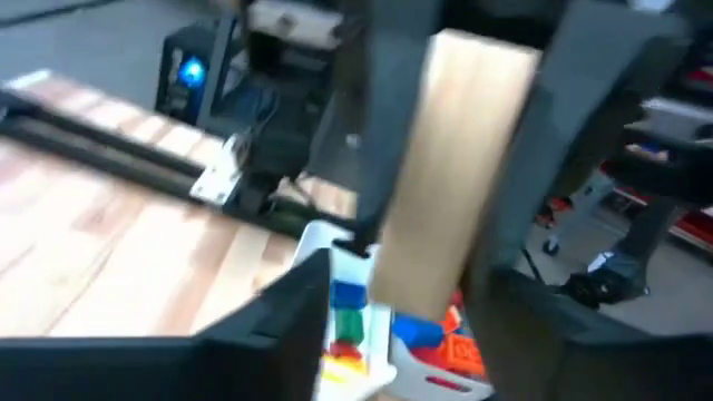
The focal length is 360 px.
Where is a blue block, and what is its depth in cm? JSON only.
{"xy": [419, 333], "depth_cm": 40.0}
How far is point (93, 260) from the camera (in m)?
0.399
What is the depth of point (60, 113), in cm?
52.9
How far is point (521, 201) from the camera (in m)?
0.086
